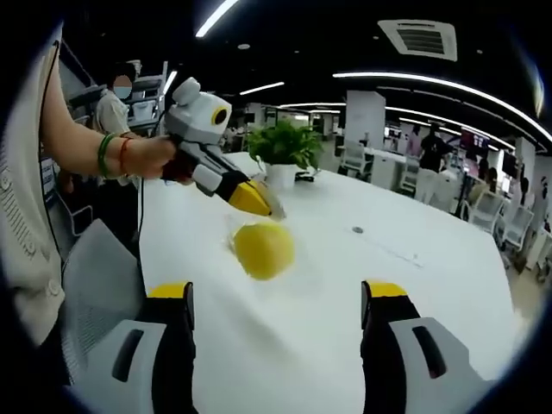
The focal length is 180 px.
quick check: the spot at pixel (274, 176) or the spot at pixel (223, 301) closer to cam? spot at pixel (223, 301)
Is the camera more than 4000 mm away from the spot at pixel (358, 140)? (Y/N) Y
Distance from camera to the spot at pixel (180, 239) minus distance to the spot at pixel (403, 282): what is it? [mm] Number only. 146
i need the depth for the spot at pixel (351, 155)
[mm] Number only. 3198
The spot at pixel (294, 216) — depth? [mm] Number only. 637
